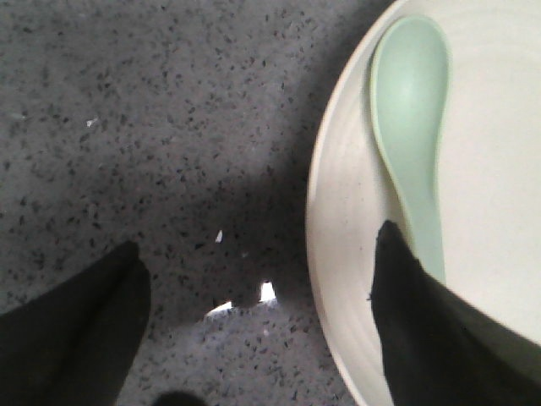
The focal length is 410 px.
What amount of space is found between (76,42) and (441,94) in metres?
0.148

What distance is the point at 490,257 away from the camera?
20.1 centimetres

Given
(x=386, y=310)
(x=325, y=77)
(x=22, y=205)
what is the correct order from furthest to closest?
1. (x=325, y=77)
2. (x=22, y=205)
3. (x=386, y=310)

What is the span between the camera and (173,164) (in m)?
0.165

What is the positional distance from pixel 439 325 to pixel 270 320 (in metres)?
0.102

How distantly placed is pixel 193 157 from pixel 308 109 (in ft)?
0.177

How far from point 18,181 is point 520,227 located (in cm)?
22.2

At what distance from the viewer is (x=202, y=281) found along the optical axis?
0.166 m

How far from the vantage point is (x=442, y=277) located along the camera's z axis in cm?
19.1

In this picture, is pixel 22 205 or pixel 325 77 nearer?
pixel 22 205

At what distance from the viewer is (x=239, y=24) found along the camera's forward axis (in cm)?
17.5

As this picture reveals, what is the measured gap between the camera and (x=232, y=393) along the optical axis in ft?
0.550

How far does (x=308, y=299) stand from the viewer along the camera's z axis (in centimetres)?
17.8

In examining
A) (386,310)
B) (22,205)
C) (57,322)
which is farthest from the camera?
(22,205)

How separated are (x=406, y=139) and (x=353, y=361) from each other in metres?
0.091

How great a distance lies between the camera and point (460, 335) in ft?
0.248

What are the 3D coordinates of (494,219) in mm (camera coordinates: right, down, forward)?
(108, 17, 202)

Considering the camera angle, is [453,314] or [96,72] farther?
[96,72]

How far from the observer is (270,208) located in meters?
0.175

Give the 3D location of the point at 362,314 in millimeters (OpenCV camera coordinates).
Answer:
(37, 53, 170)

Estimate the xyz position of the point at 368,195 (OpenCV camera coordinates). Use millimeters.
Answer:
(41, 5, 177)

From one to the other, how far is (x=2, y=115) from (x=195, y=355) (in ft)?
0.376

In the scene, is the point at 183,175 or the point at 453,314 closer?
the point at 453,314
